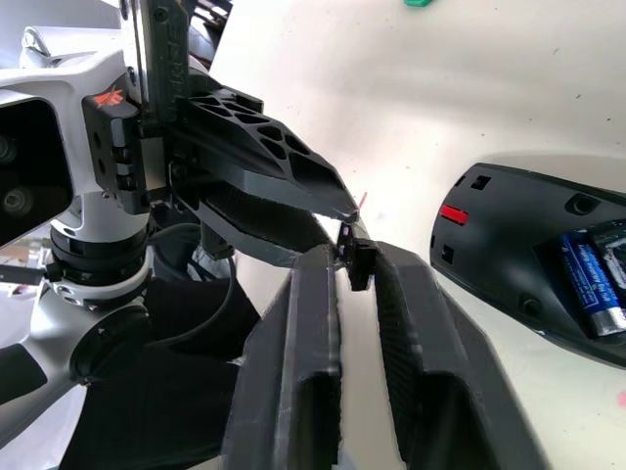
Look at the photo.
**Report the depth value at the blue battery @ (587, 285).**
0.130 meters

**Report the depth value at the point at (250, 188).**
0.107 meters

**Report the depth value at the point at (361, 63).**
0.289 meters

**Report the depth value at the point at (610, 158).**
0.150 meters

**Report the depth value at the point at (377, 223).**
0.244 meters

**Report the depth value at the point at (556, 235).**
0.135 meters

